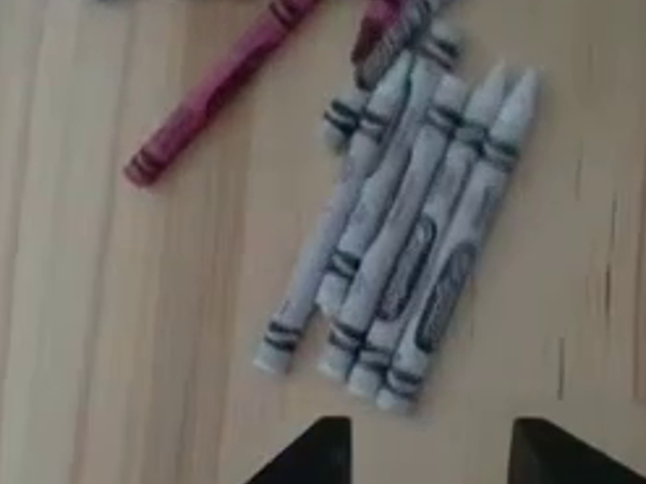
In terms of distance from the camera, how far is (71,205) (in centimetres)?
27.8

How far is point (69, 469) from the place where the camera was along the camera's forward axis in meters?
0.252

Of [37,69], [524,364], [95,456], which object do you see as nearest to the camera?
[524,364]

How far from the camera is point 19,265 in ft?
0.923

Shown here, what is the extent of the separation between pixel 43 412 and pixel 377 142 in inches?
5.22

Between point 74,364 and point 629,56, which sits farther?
point 74,364

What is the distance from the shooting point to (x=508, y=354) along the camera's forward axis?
201 millimetres

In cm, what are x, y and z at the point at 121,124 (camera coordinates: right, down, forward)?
(-6.4, -3.7, 27.6)

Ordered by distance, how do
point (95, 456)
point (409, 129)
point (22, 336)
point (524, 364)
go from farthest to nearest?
point (22, 336) → point (95, 456) → point (409, 129) → point (524, 364)

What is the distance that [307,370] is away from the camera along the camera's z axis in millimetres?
224

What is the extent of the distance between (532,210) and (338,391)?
0.220ft

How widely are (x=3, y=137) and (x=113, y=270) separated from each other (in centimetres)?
7.4

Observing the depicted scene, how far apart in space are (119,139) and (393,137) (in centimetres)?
9.8

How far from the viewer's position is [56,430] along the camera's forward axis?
257mm

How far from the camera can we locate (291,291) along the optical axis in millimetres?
224

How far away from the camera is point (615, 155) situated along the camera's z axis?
0.202 m

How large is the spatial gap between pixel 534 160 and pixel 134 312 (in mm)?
125

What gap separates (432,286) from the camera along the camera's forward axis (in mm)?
207

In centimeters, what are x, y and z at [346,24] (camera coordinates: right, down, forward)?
(0.7, -6.1, 24.7)

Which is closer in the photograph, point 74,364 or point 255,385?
point 255,385

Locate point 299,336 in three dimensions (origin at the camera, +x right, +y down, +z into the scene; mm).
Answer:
(-6, 25, 224)

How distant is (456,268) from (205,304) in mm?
77

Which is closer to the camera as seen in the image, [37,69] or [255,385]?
[255,385]
